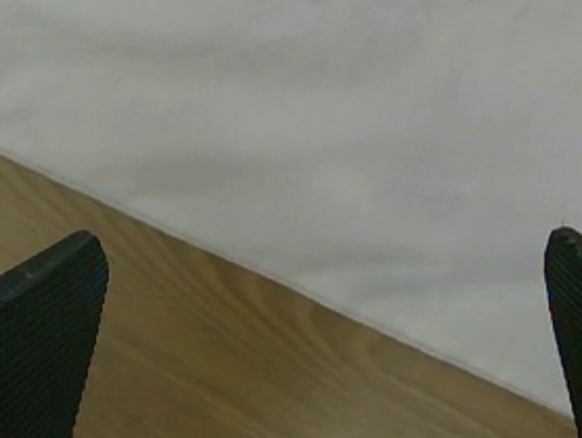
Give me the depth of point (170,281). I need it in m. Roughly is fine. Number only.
0.29
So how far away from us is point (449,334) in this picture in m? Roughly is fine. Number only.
0.29
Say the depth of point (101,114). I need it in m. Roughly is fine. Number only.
0.28
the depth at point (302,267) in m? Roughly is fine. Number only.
0.28
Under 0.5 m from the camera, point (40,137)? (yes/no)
yes
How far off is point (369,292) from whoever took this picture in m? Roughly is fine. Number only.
0.28
